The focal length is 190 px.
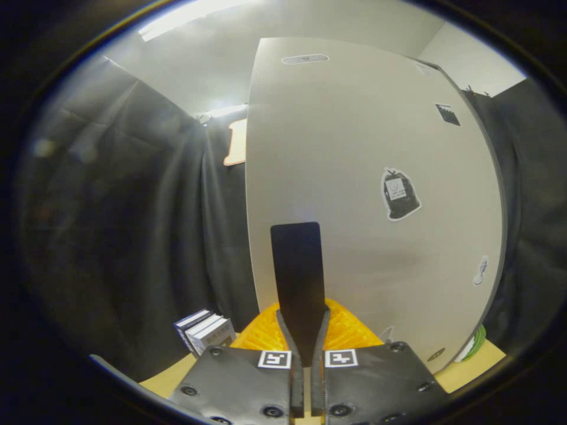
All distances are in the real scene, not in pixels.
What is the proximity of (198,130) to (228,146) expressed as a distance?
224mm

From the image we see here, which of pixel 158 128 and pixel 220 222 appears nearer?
pixel 158 128

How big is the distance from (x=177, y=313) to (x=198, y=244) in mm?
362

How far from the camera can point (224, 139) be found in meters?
0.825

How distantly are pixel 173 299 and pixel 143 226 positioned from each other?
13.12 inches

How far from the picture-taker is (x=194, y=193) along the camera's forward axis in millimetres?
806

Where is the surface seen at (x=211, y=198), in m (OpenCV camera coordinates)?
(-0.321, -0.072, 0.814)

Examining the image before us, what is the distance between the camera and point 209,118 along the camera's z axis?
0.911 m

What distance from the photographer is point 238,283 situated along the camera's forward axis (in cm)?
78.4

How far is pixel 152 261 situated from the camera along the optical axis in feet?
1.818

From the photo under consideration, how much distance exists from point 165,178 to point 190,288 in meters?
0.519

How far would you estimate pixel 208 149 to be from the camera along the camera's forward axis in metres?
0.847

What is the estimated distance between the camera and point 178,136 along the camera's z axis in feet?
2.274

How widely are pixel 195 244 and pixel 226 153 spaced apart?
18.70 inches

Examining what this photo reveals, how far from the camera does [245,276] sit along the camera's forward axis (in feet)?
2.540

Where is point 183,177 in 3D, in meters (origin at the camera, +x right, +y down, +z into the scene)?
(-0.431, -0.171, 0.745)

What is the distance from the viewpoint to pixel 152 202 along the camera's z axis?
0.585m

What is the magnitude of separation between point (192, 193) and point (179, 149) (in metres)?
0.235

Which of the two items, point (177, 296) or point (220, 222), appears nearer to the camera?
point (177, 296)

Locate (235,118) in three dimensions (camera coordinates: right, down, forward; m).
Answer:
(-0.252, -0.528, 0.837)
